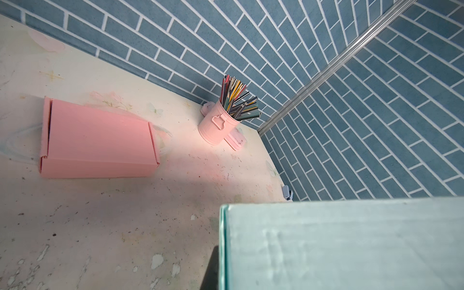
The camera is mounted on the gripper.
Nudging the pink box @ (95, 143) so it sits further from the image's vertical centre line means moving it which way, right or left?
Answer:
left
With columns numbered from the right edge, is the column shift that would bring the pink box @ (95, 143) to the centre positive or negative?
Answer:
negative
